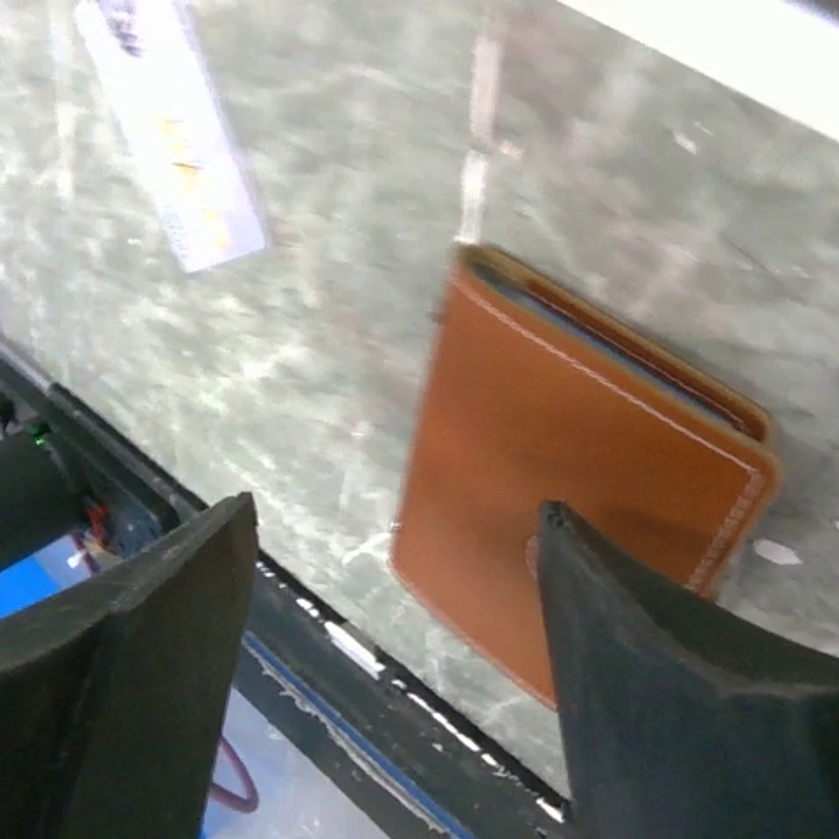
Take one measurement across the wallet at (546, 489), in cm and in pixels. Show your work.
Real span ≈ 7.5 cm
Edge pixels: (420, 412), (712, 591)
Span in the image = √((712 − 420)² + (591 − 412)²) = 342 px
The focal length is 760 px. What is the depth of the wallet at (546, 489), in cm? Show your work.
Depth = focal length × real span / span in the image = 760 × 7.5 / 342 = 16.7 cm
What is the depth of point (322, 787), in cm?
38.8
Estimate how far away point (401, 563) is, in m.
0.217
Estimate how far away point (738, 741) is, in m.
0.051
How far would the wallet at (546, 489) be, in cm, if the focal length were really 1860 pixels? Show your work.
Depth = focal length × real span / span in the image = 1860 × 7.5 / 342 = 40.8 cm
